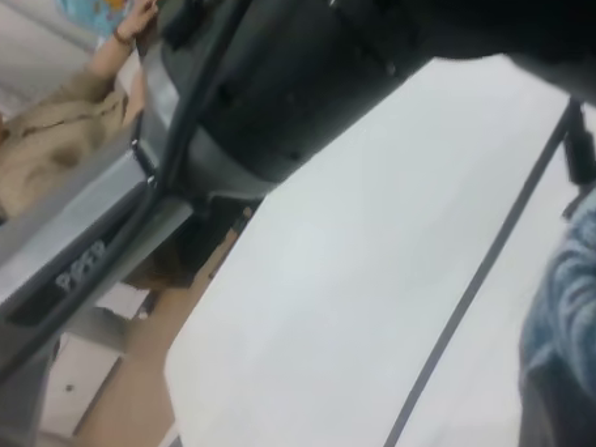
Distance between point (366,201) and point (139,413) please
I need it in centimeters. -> 226.2
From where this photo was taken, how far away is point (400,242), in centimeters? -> 58.9
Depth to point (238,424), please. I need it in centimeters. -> 67.8
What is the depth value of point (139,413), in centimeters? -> 272.8
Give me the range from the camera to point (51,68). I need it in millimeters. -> 2732
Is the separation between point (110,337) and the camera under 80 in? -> no
